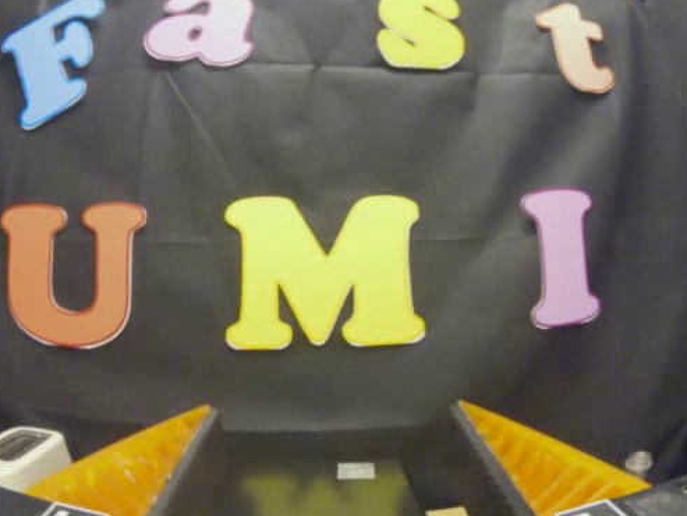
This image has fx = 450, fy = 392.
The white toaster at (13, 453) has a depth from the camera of 505 millimetres.
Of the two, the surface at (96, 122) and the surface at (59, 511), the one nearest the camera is the surface at (59, 511).
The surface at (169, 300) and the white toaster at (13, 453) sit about 437 millimetres from each other.
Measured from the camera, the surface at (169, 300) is 744 millimetres away.
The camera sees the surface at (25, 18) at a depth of 713 millimetres.
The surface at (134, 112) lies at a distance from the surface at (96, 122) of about 82 millimetres.
